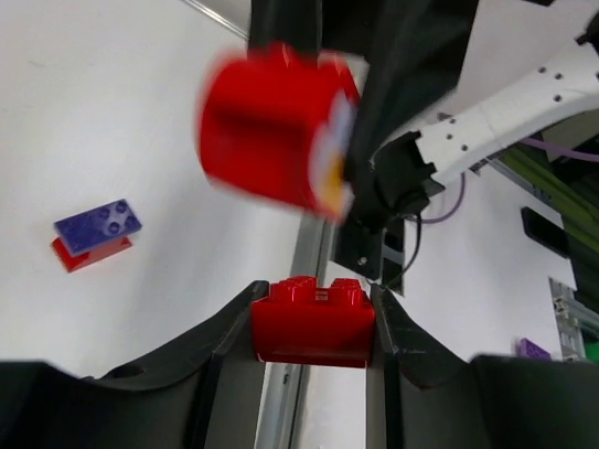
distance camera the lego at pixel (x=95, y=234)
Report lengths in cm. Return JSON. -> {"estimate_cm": 37.1}
